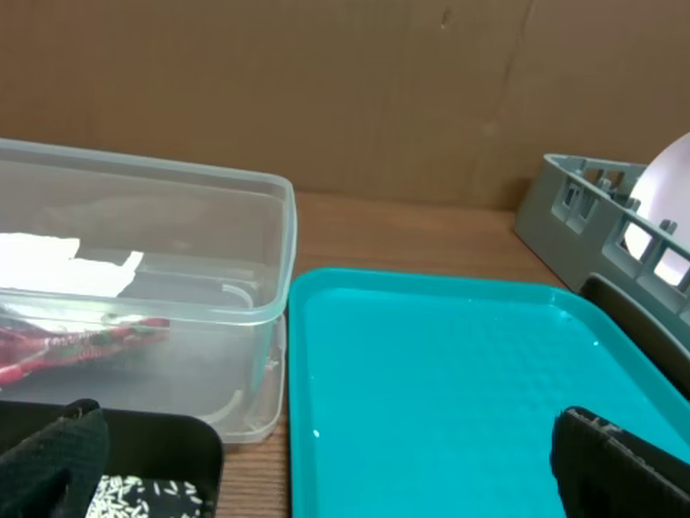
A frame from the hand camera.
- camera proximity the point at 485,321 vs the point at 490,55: The point at 485,321.
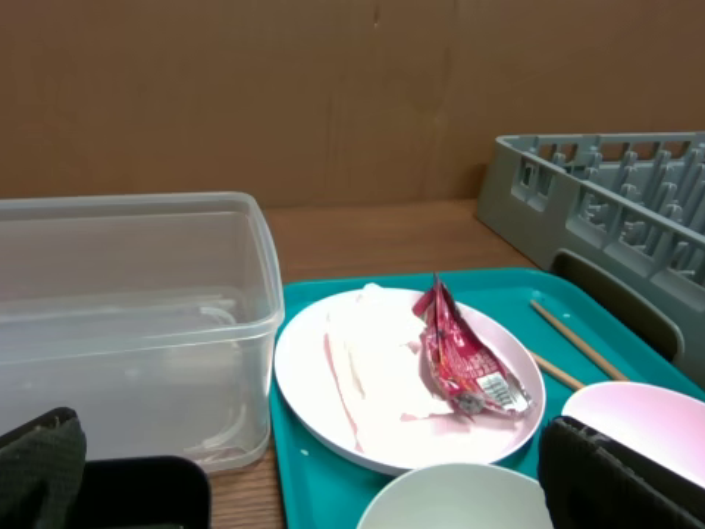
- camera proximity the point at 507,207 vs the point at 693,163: The point at 507,207.
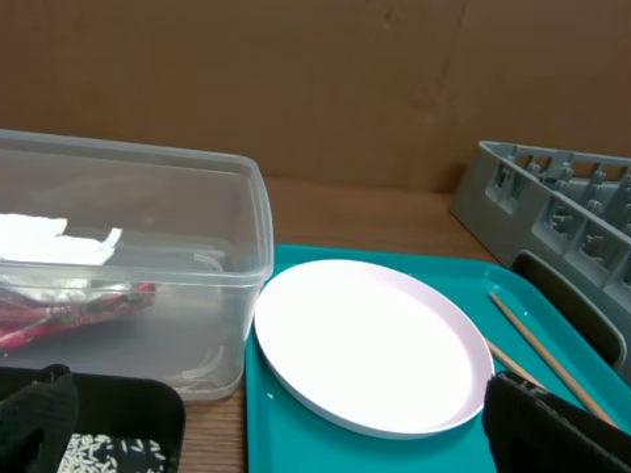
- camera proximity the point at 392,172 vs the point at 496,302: The point at 496,302.
